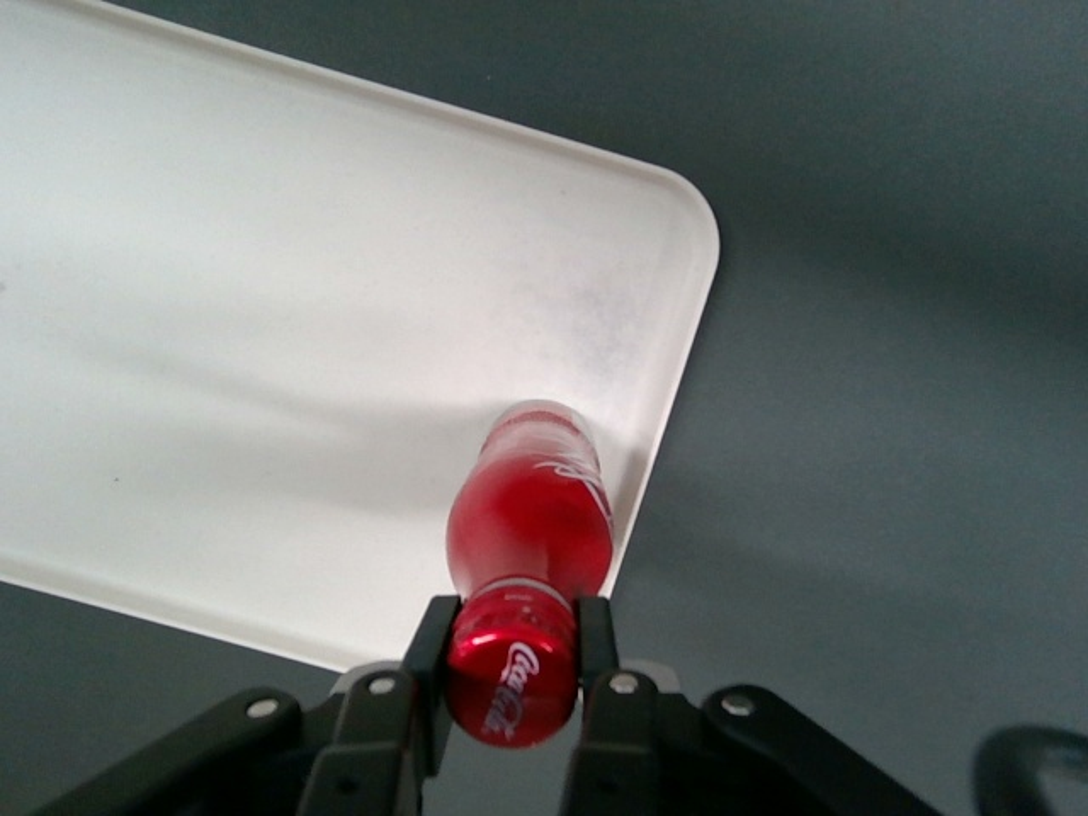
> Is the bottle nearer the camera than the red cap, or is it the reverse? Tell me briefly.
Depth-wise, of the bottle and the red cap, the nearer is the red cap.
> 0.058 metres wide hole, the red cap pass or not
Write 1 for yes and 0 for no.
1
